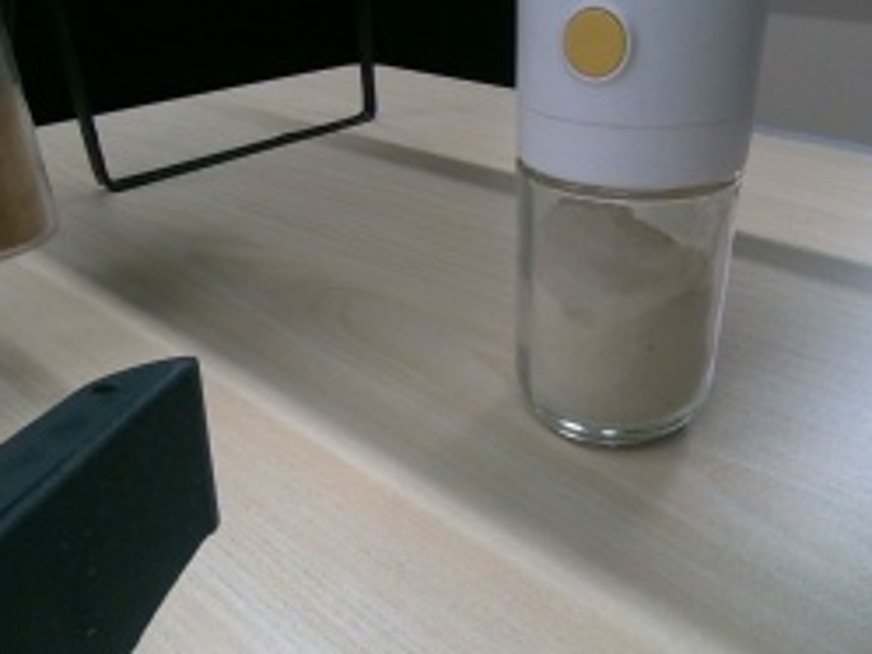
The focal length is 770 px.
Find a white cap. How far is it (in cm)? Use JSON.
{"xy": [639, 15], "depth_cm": 18.3}
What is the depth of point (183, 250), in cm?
38.5
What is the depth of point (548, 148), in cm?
21.0
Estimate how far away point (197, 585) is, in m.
0.200
